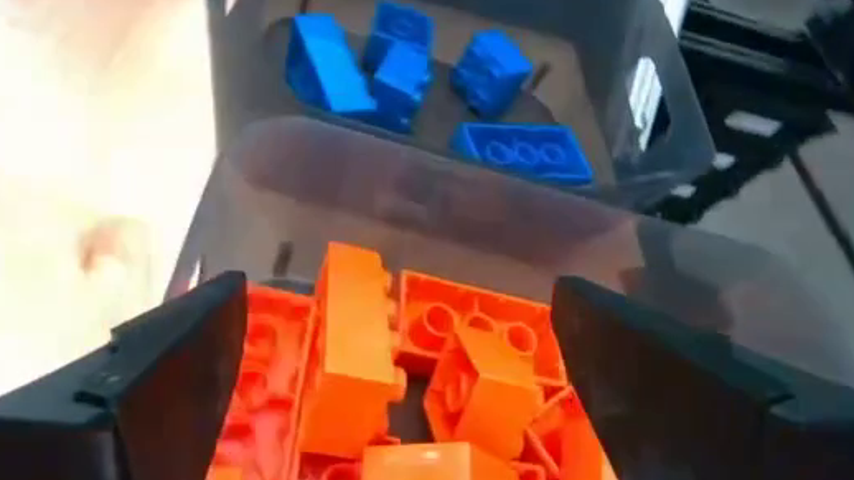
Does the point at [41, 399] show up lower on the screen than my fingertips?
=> Yes.
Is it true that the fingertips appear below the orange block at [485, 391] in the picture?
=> No.
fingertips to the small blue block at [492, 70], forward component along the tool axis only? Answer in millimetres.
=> 186 millimetres or so.
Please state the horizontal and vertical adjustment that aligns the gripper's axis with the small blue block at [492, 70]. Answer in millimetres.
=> Shift 61 millimetres to the right and 31 millimetres up.
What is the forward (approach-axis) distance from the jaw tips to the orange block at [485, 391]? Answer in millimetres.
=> Roughly 23 millimetres ahead of the tips.
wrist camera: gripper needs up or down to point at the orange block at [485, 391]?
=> Direction: down.
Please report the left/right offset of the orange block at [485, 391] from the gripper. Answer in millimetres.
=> Should be 26 millimetres to the right.
